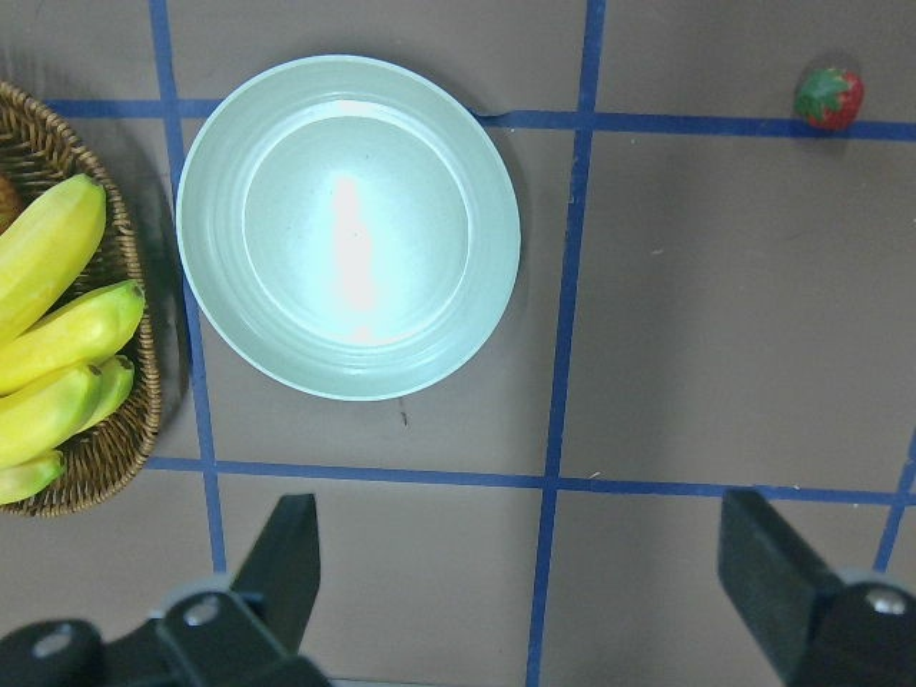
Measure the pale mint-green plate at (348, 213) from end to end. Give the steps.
Real size ≈ 19.5 cm
Edges: (347, 56), (347, 398)
Apparent size = 398 - 56 = 342 px
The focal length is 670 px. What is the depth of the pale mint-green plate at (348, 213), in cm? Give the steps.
Depth = focal length × real size / apparent size = 670 × 19.5 / 342 = 38.2 cm
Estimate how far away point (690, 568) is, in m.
0.482
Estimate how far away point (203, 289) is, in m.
0.393
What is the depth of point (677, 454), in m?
0.450
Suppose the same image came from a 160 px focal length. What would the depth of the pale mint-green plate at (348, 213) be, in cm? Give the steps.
Depth = focal length × real size / apparent size = 160 × 19.5 / 342 = 9.1 cm
